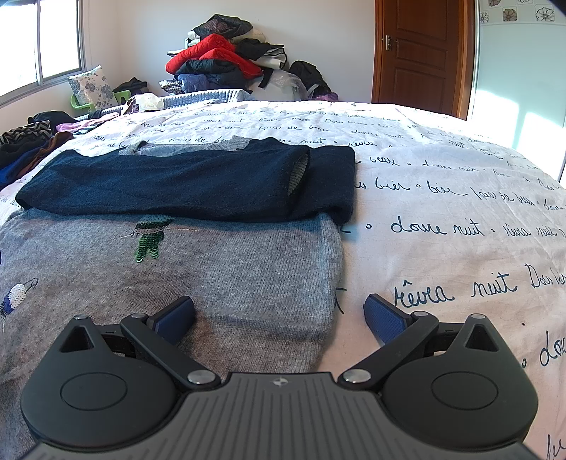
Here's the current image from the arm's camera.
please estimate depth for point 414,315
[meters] Approximately 0.09 m.
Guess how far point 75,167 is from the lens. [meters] Approximately 0.26 m.
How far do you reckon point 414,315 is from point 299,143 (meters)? Approximately 0.31 m.
